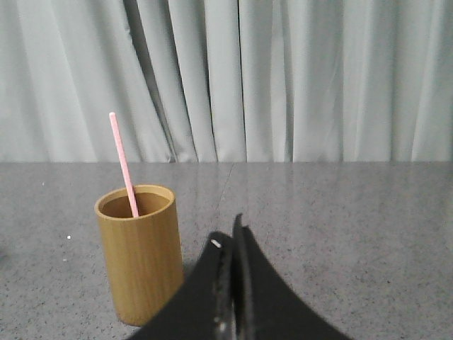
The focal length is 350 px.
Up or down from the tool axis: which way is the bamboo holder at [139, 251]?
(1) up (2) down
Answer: (2)
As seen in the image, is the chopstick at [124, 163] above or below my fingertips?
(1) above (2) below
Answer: (1)
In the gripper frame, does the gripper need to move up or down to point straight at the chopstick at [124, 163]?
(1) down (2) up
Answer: (1)
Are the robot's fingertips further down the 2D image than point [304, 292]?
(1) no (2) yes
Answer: (1)
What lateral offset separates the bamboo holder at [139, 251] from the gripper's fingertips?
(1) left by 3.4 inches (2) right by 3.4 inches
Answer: (1)
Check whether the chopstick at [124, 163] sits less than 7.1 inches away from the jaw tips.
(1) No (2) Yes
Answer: (1)
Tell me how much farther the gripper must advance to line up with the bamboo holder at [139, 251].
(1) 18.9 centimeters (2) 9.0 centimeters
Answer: (1)
